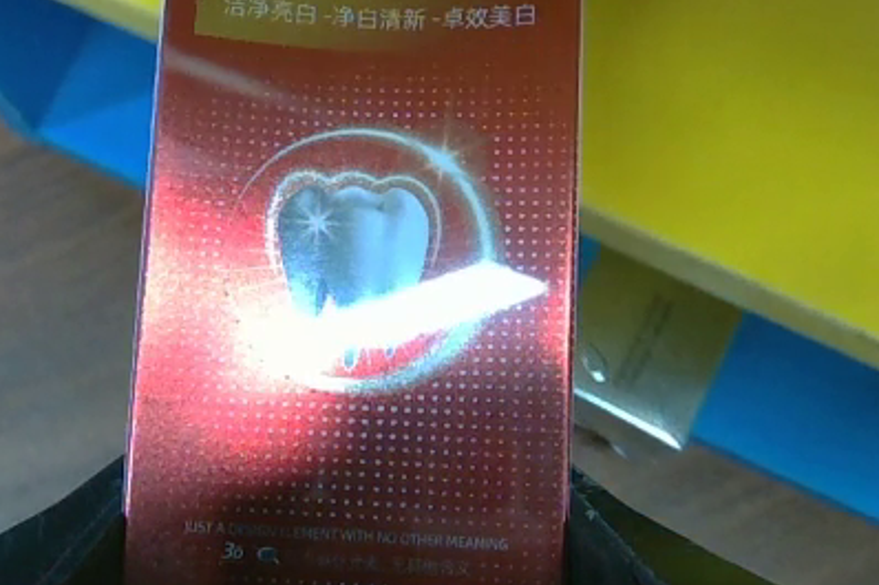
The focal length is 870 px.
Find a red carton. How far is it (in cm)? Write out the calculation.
Location: (352, 416)
Opposite edges: (148, 213), (572, 232)
Apparent span = √((572 - 148)² + (232 - 213)²) = 424 px
Real span ≈ 5.6 cm
Distance = focal length × real span / apparent span = 870 × 5.6 / 424 = 11.5 cm
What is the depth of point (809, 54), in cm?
16.2
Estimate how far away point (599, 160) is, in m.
0.157
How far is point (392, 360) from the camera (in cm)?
11.3
